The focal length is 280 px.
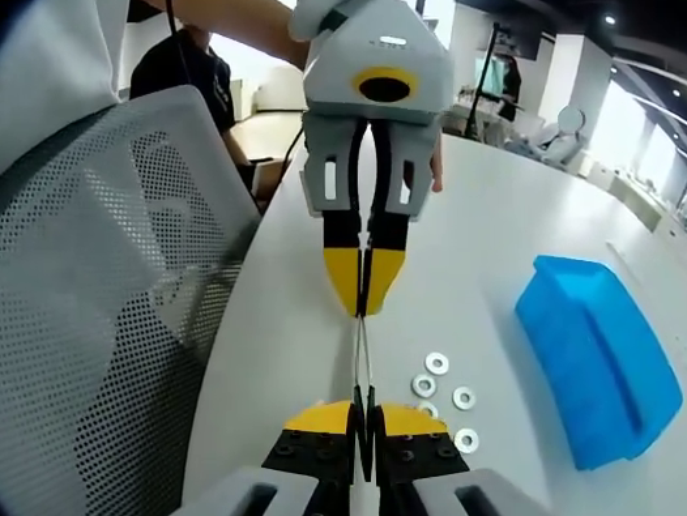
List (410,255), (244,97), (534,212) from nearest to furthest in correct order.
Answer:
(410,255)
(534,212)
(244,97)

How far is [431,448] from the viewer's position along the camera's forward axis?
0.215ft

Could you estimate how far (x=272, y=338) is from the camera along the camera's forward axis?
0.170 m

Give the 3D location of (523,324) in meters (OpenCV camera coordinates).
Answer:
(0.148, 0.053, 0.188)

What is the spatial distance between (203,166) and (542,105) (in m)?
4.609

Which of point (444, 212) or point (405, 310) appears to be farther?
point (444, 212)

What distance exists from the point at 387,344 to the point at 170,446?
16.4 centimetres

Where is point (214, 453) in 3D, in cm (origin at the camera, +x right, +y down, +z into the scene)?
(-7.2, 10.1, 10.7)

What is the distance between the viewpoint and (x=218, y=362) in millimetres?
152

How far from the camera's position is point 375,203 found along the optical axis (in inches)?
6.47

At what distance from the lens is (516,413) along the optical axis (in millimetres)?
131

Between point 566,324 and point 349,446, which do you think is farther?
point 566,324

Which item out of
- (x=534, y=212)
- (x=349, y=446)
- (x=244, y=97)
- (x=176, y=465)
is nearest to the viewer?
(x=349, y=446)

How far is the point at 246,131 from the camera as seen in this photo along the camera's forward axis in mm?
3080

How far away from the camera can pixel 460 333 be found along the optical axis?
0.182m

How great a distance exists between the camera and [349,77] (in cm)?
10.3

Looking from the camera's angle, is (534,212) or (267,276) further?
(534,212)

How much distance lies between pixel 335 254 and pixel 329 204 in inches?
1.15

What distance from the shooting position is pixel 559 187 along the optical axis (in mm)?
527

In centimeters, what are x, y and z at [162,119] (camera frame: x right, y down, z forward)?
(-15.6, -12.0, 17.6)

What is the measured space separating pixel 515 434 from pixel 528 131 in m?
2.521

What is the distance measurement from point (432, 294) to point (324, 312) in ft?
0.288

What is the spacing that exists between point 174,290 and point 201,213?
7.6cm
